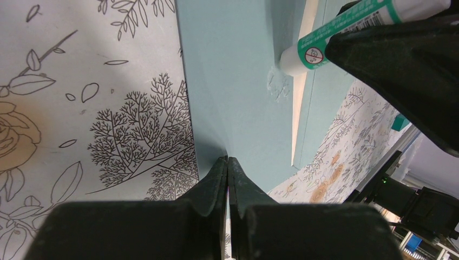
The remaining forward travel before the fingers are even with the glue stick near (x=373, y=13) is 16 mm.
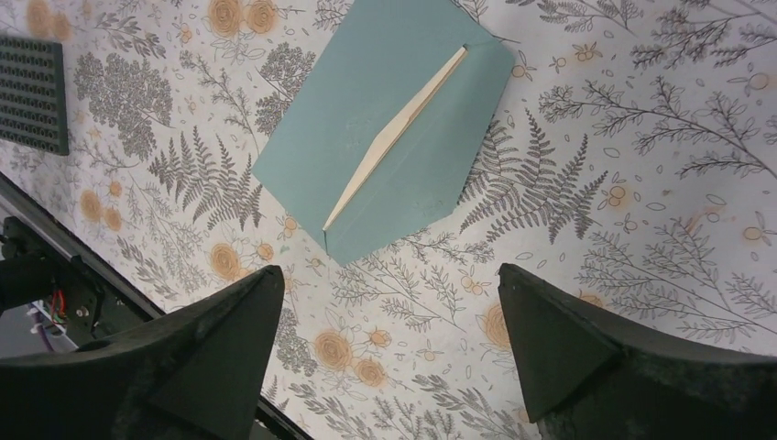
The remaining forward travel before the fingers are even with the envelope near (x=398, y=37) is 220 mm.
